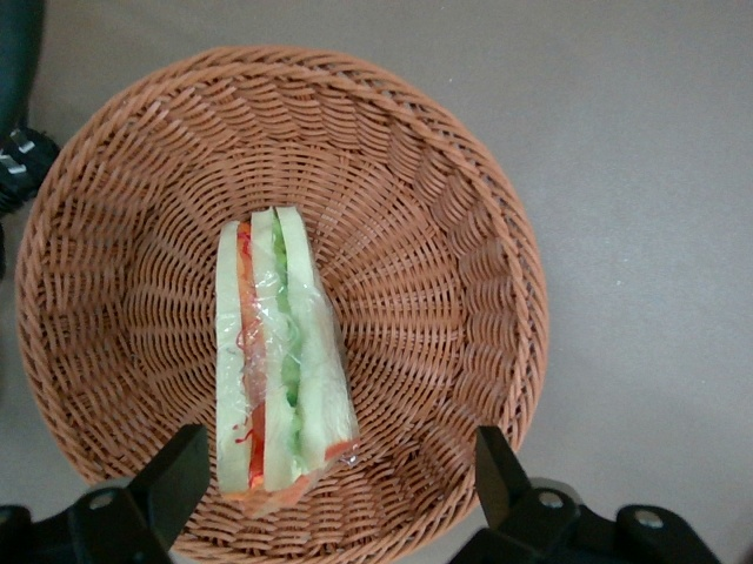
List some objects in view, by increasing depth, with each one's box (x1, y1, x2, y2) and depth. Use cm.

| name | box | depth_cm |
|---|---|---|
| wrapped sandwich | [216, 208, 359, 515] | 18.7 |
| brown wicker basket | [16, 47, 547, 564] | 26.8 |

